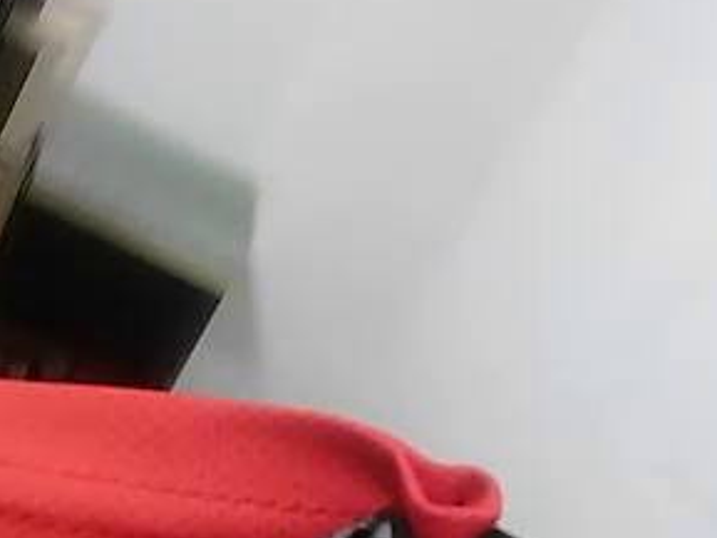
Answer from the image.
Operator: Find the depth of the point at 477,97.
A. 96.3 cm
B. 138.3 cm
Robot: B.
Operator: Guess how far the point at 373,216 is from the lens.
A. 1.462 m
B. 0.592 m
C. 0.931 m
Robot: A.
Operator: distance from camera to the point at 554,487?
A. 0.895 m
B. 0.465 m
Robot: A.
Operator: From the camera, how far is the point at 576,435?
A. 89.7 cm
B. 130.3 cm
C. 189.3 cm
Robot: A.
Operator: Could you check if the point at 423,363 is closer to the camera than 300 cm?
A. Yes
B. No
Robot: A.
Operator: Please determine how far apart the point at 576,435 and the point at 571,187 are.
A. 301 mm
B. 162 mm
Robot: A.
